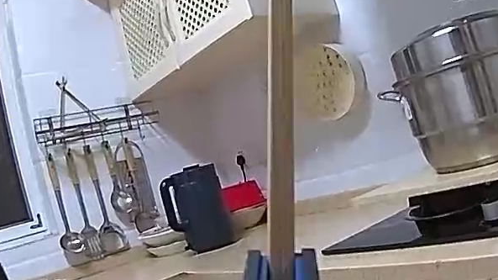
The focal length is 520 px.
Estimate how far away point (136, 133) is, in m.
1.795
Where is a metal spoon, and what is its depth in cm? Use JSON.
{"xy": [111, 238], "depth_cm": 162.3}
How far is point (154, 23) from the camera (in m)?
1.593
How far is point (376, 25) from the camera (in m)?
1.360
